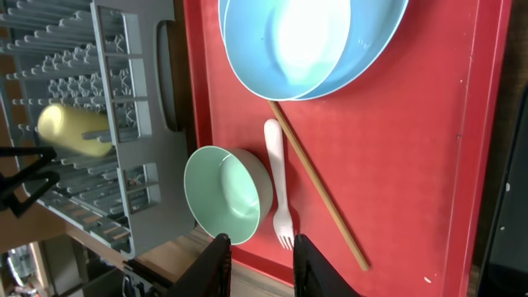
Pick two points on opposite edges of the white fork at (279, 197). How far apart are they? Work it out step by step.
Physical span ≈ 15.8 cm
Opposite edges: (270, 119), (285, 248)
Apparent span = sqrt((285 - 270)^2 + (248 - 119)^2) = 130 px
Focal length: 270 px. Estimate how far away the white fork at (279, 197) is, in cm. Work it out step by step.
Distance = focal length * physical span / apparent span = 270 * 15.8 / 130 = 32.8 cm
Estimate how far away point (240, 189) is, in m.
0.350
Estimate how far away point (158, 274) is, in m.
0.538
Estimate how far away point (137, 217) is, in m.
0.350
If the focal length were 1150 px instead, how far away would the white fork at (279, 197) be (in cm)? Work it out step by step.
Distance = focal length * physical span / apparent span = 1150 * 15.8 / 130 = 139.8 cm
